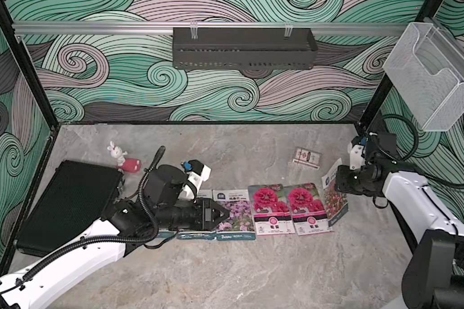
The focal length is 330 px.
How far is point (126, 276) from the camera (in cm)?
87.0
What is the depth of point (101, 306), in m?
0.824
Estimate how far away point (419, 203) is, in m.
0.536
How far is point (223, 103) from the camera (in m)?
1.216
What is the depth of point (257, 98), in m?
1.206
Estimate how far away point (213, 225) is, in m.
0.684
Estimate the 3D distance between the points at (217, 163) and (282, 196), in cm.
24.1
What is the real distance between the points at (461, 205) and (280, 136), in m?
0.556
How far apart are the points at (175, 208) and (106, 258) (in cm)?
17.1
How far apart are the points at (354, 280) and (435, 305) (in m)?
0.437
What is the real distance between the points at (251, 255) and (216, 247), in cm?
9.8
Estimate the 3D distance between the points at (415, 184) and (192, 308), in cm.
57.2
